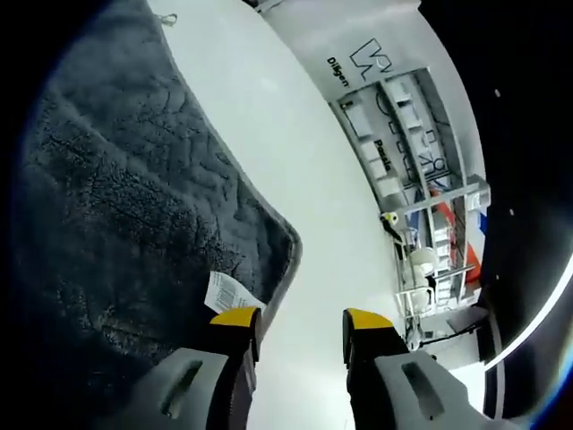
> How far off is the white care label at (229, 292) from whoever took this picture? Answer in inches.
Around 4.2 inches.
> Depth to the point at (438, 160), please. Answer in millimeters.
Around 2052 millimeters.
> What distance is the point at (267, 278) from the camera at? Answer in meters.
Around 0.132 meters.
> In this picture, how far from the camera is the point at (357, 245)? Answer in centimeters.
Around 39.0 centimeters.
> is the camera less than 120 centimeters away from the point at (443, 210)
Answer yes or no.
No.
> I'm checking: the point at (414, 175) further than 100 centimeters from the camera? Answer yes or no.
Yes.
